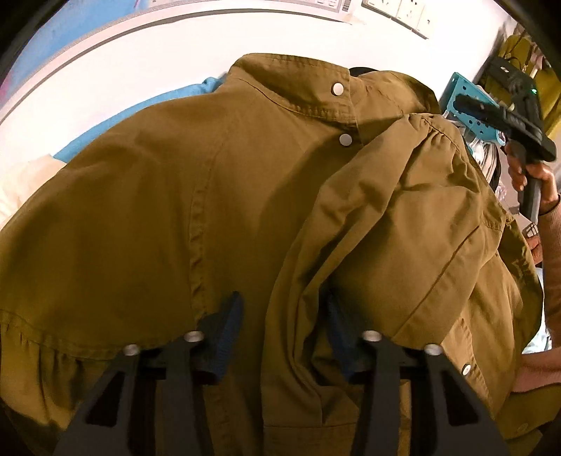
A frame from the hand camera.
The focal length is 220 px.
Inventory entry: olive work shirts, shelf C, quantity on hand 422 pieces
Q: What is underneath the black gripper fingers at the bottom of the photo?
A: The crumpled olive-brown garment is underneath the gripper fingers.
Q: Camera-wise, point (316, 227) or point (217, 178), which is closer? Return JSON.
A: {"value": "point (316, 227)"}
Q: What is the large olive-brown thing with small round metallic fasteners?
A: It is a crumpled garment that looks like a shirt or jacket.
Q: How far does the camera sit from point (201, 275)? (in millimeters) Return JSON.
A: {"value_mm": 123}
Q: How far is point (217, 178) from the olive-brown snap-button shirt near (196, 218)? (in millimeters) Return JSON.
A: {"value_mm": 30}
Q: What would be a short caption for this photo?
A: Gripper over a crumpled garment
Q: please estimate depth for the olive-brown snap-button shirt near (196, 218)
(in millimeters) Return JSON.
A: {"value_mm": 127}
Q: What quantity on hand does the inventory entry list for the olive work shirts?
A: 422 pieces
